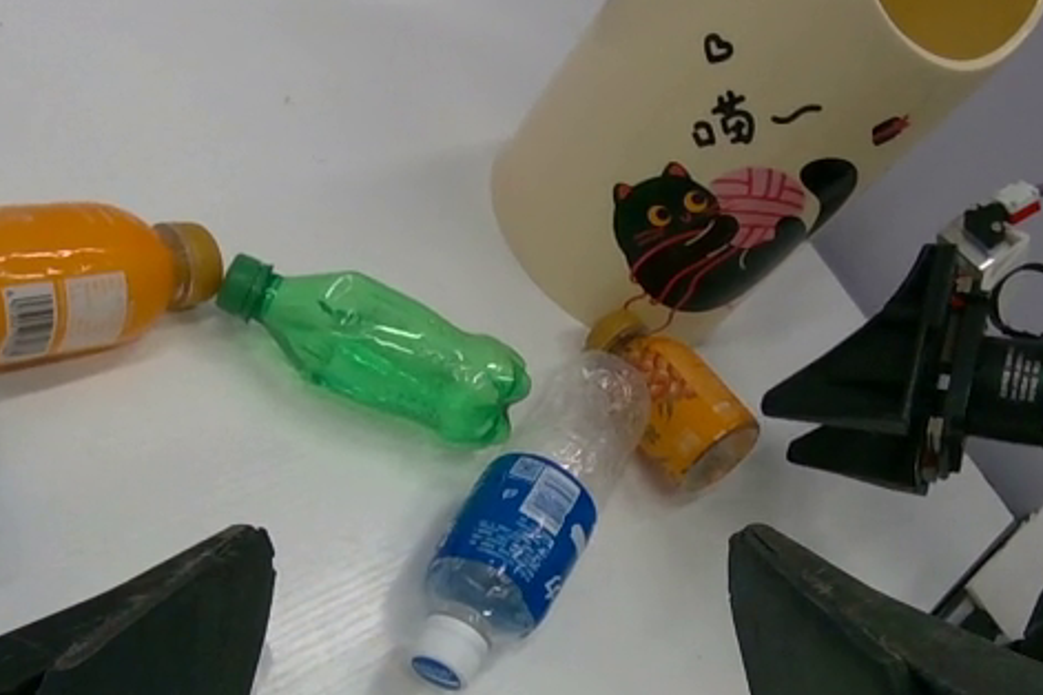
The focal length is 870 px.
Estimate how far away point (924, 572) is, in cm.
64.3
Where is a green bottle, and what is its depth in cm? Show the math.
Position in the image: (353, 335)
Opposite edges: (224, 278), (509, 405)
Apparent size = sqrt((509 - 224)^2 + (405 - 278)^2) = 312 px
Physical size ≈ 15.3 cm
Depth = focal length * physical size / apparent size = 870 * 15.3 / 312 = 42.7 cm
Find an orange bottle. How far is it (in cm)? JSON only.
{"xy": [700, 430], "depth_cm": 49.6}
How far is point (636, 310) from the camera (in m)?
0.56
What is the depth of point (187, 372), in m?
0.42
